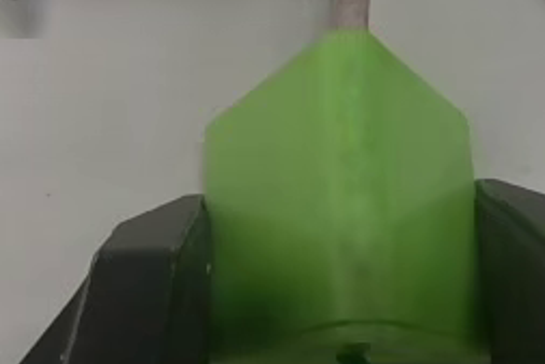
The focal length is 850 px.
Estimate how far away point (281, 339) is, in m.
0.081
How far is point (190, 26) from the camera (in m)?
0.113
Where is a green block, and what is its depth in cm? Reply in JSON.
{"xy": [341, 162], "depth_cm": 8.4}
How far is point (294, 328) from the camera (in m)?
0.080
